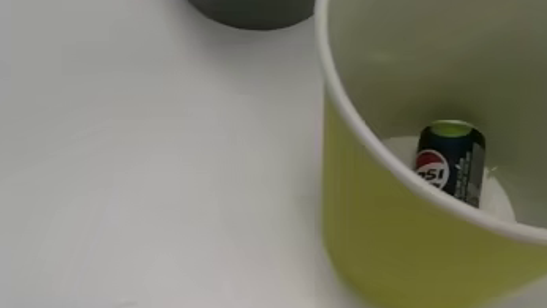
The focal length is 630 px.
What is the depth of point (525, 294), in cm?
46.9
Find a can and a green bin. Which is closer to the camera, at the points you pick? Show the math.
Can: at (449, 158), depth ≈ 44.3 cm
Green bin: at (402, 261), depth ≈ 34.6 cm
Comparison: 34.6 < 44.3
Closer: green bin
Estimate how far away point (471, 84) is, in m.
0.444
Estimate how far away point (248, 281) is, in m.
0.464
